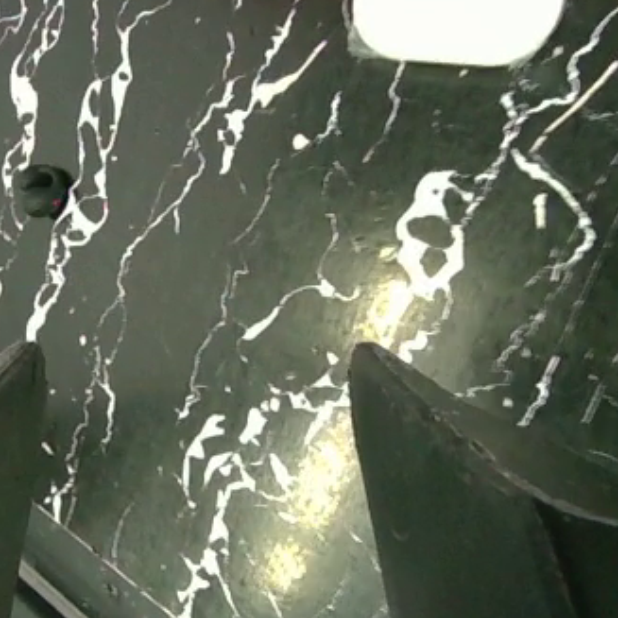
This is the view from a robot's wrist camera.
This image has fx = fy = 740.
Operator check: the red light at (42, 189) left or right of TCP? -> Looks like left.
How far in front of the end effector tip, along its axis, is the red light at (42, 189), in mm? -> Looks like 169 mm.
